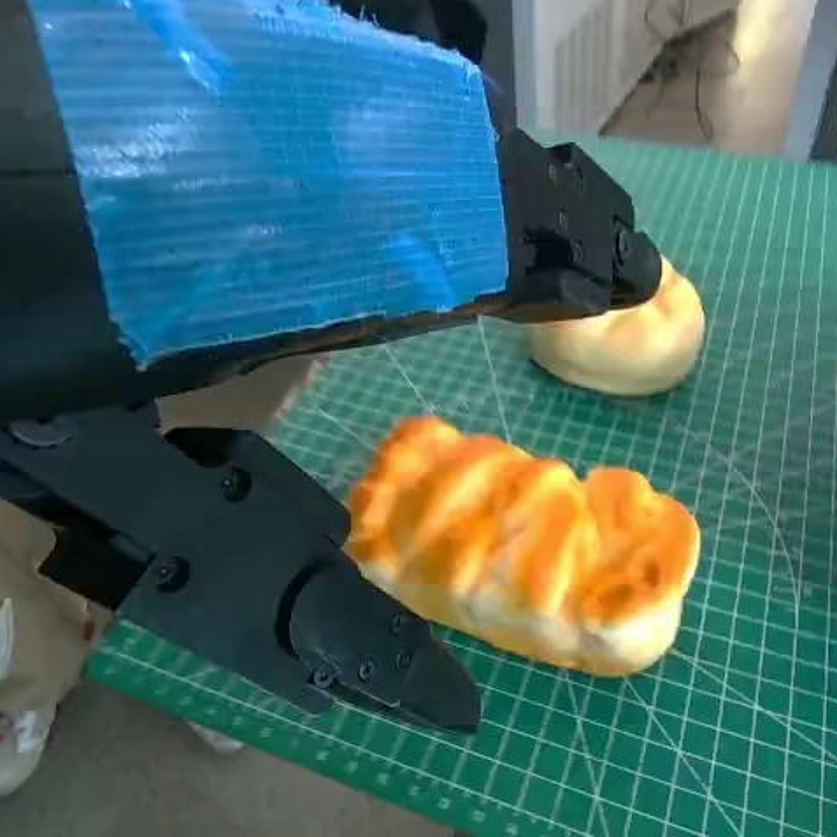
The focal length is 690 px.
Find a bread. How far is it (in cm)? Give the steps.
Pixel: (565, 569)
Edges: (349, 500), (684, 593)
Size in pixels = √((684 − 349)² + (593 − 500)²) = 348 px
Real size ≈ 10.3 cm
Depth = focal length × real size / size in pixels = 690 × 10.3 / 348 = 20.4 cm
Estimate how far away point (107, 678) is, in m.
0.211
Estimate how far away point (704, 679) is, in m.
0.206
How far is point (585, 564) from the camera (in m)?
0.192
